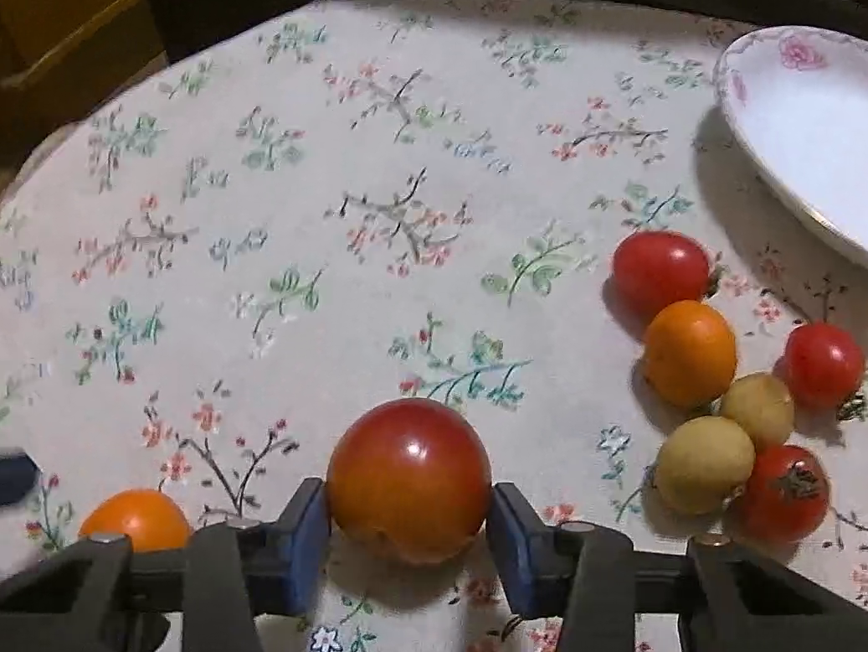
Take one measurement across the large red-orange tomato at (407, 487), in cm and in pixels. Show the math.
Actual size ≈ 3.6 cm
Endpoints: (374, 549), (451, 409)
Size in pixels = sqrt((451 - 374)^2 + (549 - 409)^2) = 160 px
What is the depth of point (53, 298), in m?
0.241
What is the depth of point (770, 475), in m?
0.148
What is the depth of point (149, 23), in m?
0.816
